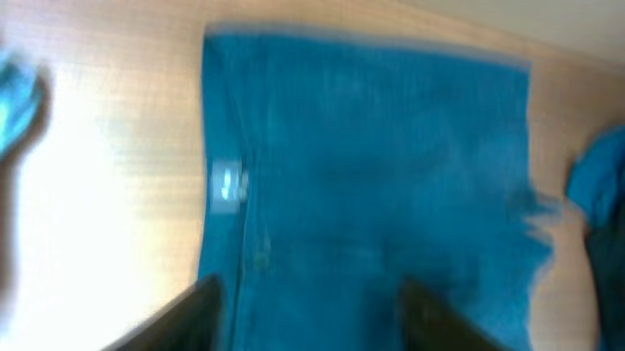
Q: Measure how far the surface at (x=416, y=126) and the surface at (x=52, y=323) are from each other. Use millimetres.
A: roughly 438 mm
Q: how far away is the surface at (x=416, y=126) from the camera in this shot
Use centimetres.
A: roughly 41.4 cm
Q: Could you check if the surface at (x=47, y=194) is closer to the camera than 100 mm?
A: no
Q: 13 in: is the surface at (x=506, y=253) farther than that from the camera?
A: yes
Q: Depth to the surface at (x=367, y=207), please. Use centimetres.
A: roughly 38.1 cm
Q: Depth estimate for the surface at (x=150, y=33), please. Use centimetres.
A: roughly 31.6 cm
